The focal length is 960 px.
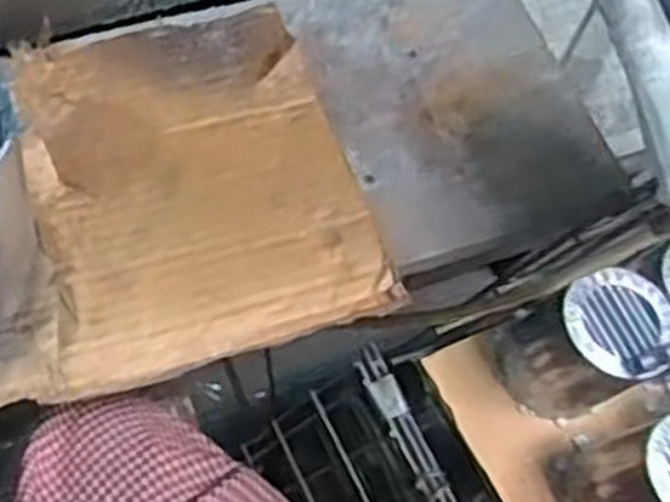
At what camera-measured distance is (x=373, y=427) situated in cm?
89.5

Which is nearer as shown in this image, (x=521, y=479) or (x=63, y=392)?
(x=63, y=392)

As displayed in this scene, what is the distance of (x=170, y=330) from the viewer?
0.502 meters

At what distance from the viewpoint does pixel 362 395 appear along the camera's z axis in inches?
35.48

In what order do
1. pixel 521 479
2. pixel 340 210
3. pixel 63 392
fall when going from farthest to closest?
pixel 521 479 → pixel 340 210 → pixel 63 392

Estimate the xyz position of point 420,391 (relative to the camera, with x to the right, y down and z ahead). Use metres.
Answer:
(0.067, 0.119, 0.837)

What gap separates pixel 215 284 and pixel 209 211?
1.83 inches

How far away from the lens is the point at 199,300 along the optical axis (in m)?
0.511

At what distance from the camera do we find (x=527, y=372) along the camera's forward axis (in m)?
0.798

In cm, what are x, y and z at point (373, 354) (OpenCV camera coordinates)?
(2.9, 9.2, 86.7)

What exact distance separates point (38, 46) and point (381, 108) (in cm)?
21.2

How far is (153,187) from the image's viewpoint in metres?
0.536

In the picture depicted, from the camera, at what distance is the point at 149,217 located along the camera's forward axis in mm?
527

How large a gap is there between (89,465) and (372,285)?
9.78 inches

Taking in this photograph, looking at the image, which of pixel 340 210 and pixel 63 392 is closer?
pixel 63 392

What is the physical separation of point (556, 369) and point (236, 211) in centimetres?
33.6

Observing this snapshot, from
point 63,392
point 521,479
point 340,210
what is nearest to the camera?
point 63,392

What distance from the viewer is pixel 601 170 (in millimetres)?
621

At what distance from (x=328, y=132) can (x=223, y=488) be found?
0.812 feet

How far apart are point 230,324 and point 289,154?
115 mm

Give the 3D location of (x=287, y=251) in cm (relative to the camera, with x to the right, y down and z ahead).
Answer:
(-2.9, 0.1, 53.7)

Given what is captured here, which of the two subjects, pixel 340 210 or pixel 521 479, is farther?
pixel 521 479

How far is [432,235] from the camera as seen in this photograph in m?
0.577
